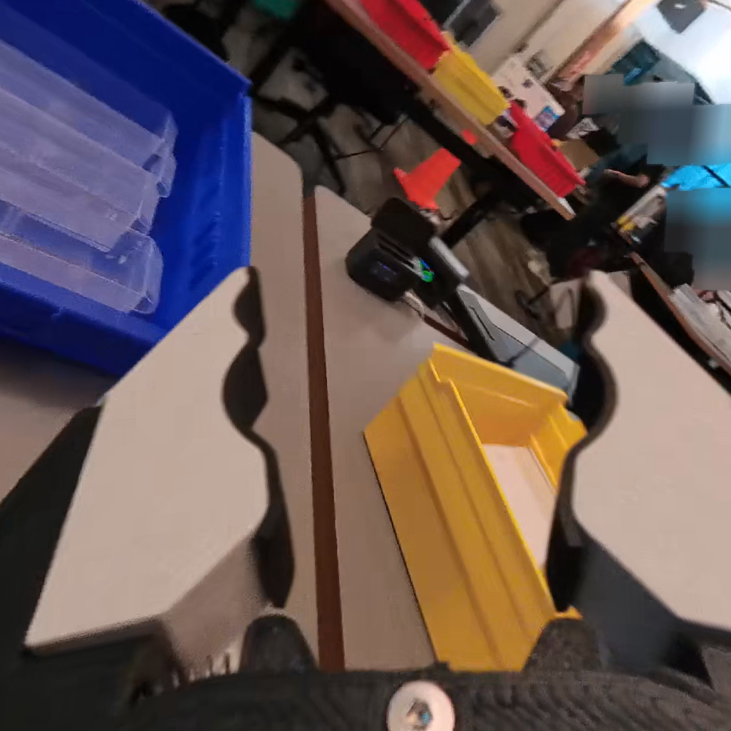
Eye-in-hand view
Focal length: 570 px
### distance camera the yellow bin seen at [461, 486]
Report lengths in cm.
The yellow bin seen at [461, 486] is at a depth of 38.6 centimetres.

### Which would the camera see as farther away: point [710, 366] or point [31, 78]?
In terms of distance to the camera, between point [710, 366] and point [31, 78] the larger belongs to point [710, 366].

### Give me the depth of point [385, 65]. Report lengths in cm.
Measured from the camera, point [385, 65] is 172.9 centimetres away.

### What depth would a depth sensor at the camera report for point [460, 314] in cm?
Seen from the camera, point [460, 314] lies at a depth of 77.0 centimetres.

### What is the depth value of point [99, 80] in cm?
From the lens, point [99, 80] is about 46.3 centimetres away.

### distance from camera to point [83, 301] in cm?
Point [83, 301] lies at roughly 29.5 centimetres from the camera.

### distance from point [83, 301] to the yellow bin seen at [461, 486] in cm?
The Euclidean distance from point [83, 301] to the yellow bin seen at [461, 486] measures 24.9 centimetres.

